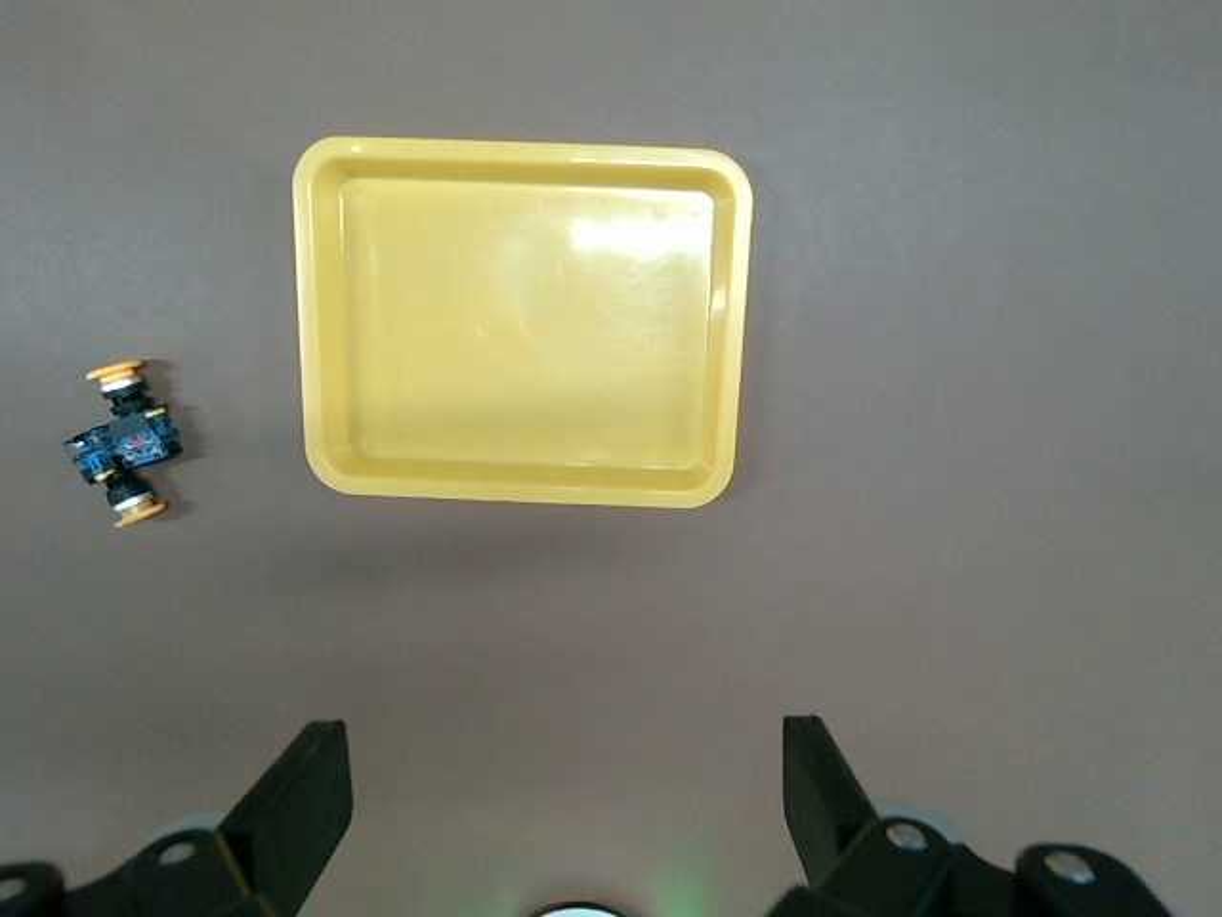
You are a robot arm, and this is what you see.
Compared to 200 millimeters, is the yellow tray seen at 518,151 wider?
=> yes
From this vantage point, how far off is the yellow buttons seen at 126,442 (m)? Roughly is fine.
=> 0.57 meters
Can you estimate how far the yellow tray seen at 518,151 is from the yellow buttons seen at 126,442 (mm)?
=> 378 millimeters
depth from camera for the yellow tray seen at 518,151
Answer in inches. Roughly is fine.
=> 21 inches
